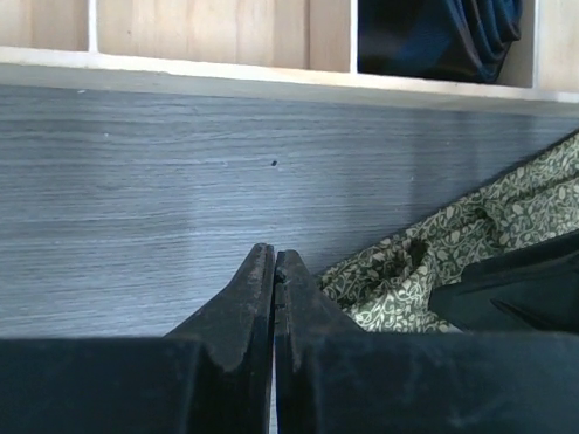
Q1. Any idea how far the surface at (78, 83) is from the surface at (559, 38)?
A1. 29.5 centimetres.

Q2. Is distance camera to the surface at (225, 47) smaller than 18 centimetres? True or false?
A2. False.

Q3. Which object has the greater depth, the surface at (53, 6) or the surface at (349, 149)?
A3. The surface at (349, 149).

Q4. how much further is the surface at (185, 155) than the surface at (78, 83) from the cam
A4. 3.3 centimetres.

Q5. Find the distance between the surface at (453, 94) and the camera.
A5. 24.3 centimetres.

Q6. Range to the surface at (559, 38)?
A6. 32.5 centimetres.

